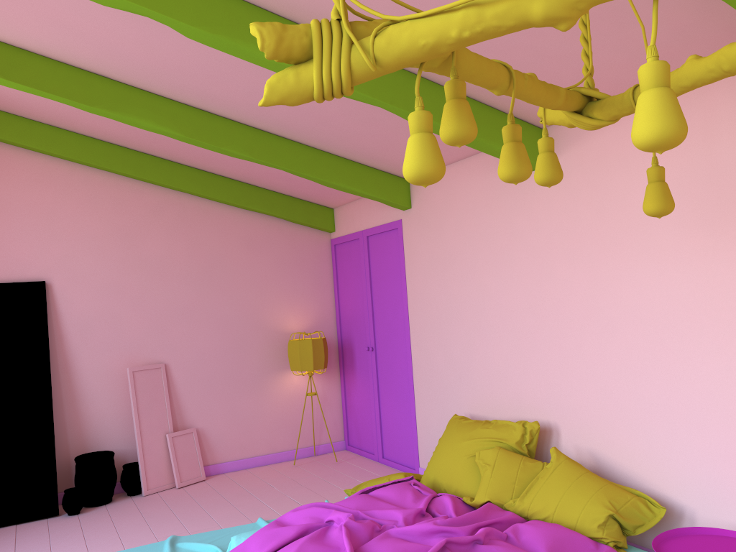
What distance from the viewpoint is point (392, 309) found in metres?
6.64

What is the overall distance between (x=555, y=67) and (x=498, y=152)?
0.81 m

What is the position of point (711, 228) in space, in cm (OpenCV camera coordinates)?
(190, -30, 352)

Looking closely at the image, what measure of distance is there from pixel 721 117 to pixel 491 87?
2203mm

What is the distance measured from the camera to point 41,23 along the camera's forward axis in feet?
13.9

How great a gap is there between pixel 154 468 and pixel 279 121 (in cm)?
374

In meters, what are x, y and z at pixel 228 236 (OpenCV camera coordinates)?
(-1.59, -0.54, 7.23)

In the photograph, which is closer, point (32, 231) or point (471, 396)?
point (471, 396)

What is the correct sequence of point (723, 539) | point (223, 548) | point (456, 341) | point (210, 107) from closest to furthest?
point (723, 539) → point (223, 548) → point (210, 107) → point (456, 341)

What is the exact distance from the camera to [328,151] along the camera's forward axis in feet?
19.0

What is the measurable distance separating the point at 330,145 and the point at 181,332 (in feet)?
9.06

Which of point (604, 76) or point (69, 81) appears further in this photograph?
point (69, 81)

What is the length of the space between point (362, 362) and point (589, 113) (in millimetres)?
5226

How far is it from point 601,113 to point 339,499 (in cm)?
446

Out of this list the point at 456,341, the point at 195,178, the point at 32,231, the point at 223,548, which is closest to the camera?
the point at 223,548

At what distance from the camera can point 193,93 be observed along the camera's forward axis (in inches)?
196

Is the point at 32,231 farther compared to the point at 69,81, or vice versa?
the point at 32,231

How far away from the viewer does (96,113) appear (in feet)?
16.4

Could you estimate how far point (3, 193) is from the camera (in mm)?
6205

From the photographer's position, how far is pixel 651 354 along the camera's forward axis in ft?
12.8

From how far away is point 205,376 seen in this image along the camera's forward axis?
702 centimetres

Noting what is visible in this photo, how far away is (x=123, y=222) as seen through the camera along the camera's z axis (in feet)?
22.0

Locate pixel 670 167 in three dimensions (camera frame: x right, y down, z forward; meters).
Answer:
(1.77, -0.67, 3.72)
